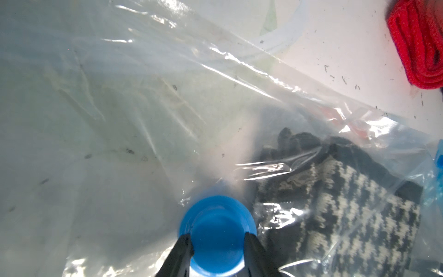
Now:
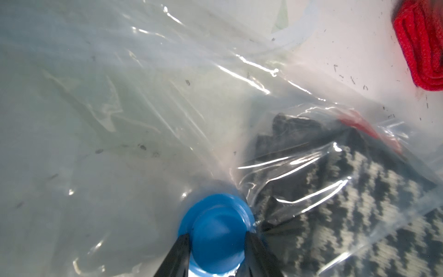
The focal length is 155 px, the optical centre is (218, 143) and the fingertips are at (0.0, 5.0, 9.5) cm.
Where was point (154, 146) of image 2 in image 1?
[142, 150]
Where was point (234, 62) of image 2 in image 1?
[221, 66]
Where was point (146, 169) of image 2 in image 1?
[136, 173]
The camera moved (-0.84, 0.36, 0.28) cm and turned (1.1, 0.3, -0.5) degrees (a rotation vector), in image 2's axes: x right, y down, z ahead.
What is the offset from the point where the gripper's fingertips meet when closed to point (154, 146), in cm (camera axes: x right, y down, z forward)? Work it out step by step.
In image 1: (142, 150)
Lens distortion: small
Corrected for the turn = (142, 150) rotated by (-1.1, -0.3, 0.5) degrees = (141, 152)
Disparity in x = 141 - 154 = -13 px
Pixels from centre = 141 - 218 = -77 px
Depth = (focal length * move right - pixels from centre * move ahead) / disparity = (155 * (-0.84) - (-77) * 0.28) / (-13) = (-130.2 - (-21.56)) / (-13) = -108.64 / (-13) = 8.4 cm
Right of the camera = (x - centre x) * depth / focal length = (154 - 218) * 8.4 / 155 = -3.5 cm
Down from the camera = (y - centre y) * depth / focal length = (146 - 143) * 8.4 / 155 = 0.2 cm
From the fingertips = (right, down, depth) - fingertips = (-3.5, 0.2, 8.4) - (0.0, 5.0, 9.5) = (-3.5, -4.8, -1.1) cm
Between the fingers? no
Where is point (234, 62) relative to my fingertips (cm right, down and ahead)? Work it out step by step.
In image 1: (221, 66)
Lens distortion: small
Corrected for the turn = (221, 66) rotated by (-1.1, -0.3, 0.5) degrees = (221, 70)
Disparity in x = 221 - 234 = -13 px
Pixels from centre = 221 - 218 = 3 px
Depth = (focal length * move right - pixels from centre * move ahead) / disparity = (155 * (-0.84) - 3 * 0.28) / (-13) = (-130.2 - 0.84) / (-13) = -131.04 / (-13) = 10.1 cm
Right of the camera: about 1.0 cm
Down from the camera: about -4.9 cm
From the fingertips = (right, down, depth) - fingertips = (1.0, -4.9, 10.1) - (0.0, 5.0, 9.5) = (1.0, -9.9, 0.6) cm
Between the fingers? no
